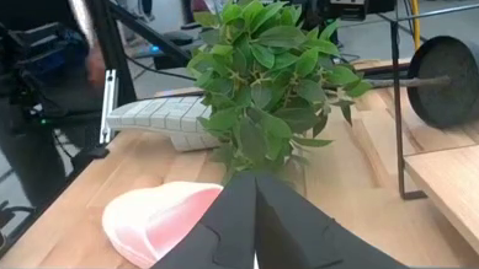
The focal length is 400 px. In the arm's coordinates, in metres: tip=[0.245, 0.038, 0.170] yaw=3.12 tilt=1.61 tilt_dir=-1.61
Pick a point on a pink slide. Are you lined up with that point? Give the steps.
Pink slide: at (161, 221)
Where the gripper would land if lowered straight down: below the image
Error right in the image ≈ -0.090 m
Error up in the image ≈ 0.212 m
Image right, in the arm's axes = (cos(yaw), sin(yaw)) = (cos(3.12), sin(3.12)) = (-1.000, 0.022)
Image up, in the arm's axes = (-sin(yaw), cos(yaw)) = (-0.022, -1.000)
Move = error right × image right + error up × image up = -0.090 × (-1.000, 0.022) + 0.212 × (-0.022, -1.000) = (0.085, -0.214) m
Target = tip + move = (0.245, 0.038) + (0.085, -0.214) = (0.330, -0.176) m
Distance to move = √(0.085² + (-0.214)²) = 0.230 m
Lined up (within 0.02 m)? 0.230 ≥ 0.02, so no
